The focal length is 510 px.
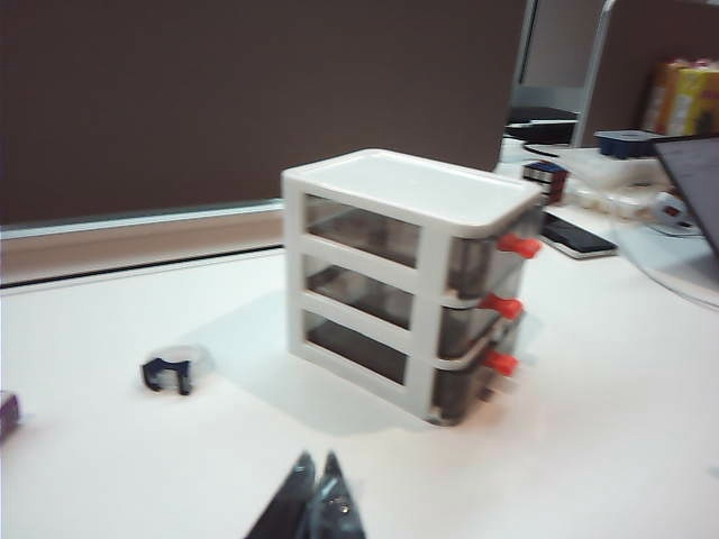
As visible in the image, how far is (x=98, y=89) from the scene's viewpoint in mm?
588

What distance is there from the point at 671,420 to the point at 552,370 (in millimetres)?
94

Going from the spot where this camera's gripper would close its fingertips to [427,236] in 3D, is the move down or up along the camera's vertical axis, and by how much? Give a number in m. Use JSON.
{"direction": "up", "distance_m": 0.060}

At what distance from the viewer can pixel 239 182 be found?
71.7 centimetres

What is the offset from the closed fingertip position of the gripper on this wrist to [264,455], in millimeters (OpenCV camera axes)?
(-60, 85, 246)

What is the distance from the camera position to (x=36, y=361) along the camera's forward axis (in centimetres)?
41.9

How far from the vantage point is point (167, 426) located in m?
0.362

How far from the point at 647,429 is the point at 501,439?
11.6cm

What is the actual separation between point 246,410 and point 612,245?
544 mm

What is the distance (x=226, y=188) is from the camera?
0.712 metres

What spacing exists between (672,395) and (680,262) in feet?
1.056

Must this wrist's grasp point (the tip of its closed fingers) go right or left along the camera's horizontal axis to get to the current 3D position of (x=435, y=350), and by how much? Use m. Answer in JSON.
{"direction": "right", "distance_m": 0.055}

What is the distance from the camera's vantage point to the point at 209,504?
305 millimetres

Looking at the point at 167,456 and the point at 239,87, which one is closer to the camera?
the point at 167,456

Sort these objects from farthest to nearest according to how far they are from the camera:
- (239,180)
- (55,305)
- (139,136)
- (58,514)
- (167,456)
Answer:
(239,180)
(139,136)
(55,305)
(167,456)
(58,514)

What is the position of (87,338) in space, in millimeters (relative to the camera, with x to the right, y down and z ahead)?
(-248, 59, 451)

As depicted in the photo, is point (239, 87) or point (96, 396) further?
point (239, 87)

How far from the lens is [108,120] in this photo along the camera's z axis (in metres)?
0.607

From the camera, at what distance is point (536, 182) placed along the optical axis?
86.9 centimetres

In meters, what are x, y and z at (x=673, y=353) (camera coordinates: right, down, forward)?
(0.286, 0.077, 0.482)

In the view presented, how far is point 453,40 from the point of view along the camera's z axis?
767mm

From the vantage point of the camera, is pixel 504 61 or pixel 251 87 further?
pixel 504 61

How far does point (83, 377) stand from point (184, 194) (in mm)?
342

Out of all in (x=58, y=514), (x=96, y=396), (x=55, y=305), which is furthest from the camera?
(x=55, y=305)

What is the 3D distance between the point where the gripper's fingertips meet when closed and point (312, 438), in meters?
0.276

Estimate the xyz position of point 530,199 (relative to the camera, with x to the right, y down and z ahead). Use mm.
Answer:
(119, -53, 377)

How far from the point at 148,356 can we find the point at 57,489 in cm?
13.6
